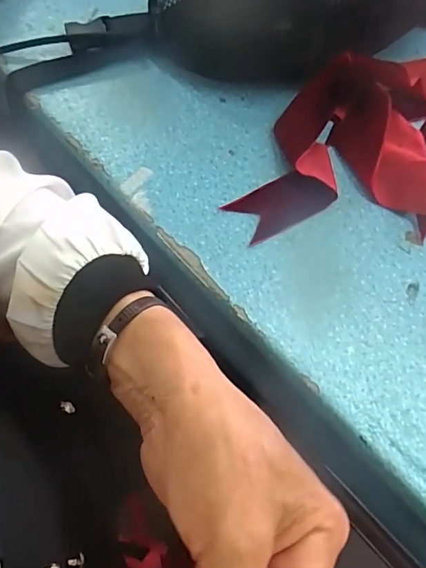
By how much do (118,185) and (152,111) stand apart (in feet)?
0.230

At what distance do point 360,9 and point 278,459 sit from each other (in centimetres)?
32.6

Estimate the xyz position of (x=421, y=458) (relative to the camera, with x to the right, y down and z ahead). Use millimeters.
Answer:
(126, 106, 274)

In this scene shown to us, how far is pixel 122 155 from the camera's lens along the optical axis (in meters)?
0.341

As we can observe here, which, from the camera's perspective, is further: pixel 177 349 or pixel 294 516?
pixel 177 349

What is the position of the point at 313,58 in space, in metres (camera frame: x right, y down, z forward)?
(0.076, -0.172, 0.355)

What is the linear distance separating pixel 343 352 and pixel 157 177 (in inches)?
7.12

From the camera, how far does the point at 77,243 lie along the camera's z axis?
0.750 feet

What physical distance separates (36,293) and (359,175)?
0.836 feet

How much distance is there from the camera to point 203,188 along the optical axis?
13.33 inches

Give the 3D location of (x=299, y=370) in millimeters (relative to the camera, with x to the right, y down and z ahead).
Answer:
(55, 56, 289)

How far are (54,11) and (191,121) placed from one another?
0.556ft

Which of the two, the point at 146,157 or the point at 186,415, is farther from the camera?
the point at 146,157

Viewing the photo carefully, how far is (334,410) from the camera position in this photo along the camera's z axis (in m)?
0.282

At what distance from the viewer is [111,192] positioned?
13.23 inches

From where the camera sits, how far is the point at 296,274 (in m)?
0.317

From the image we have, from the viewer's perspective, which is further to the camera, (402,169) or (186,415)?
(402,169)

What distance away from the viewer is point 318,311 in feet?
1.005

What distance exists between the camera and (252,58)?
35.7cm

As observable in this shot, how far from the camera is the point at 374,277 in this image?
0.322 metres

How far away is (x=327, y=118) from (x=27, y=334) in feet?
0.894

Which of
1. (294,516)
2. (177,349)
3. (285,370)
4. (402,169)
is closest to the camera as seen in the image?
(294,516)

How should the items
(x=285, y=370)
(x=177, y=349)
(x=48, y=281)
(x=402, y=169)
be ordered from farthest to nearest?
(x=402, y=169)
(x=285, y=370)
(x=48, y=281)
(x=177, y=349)
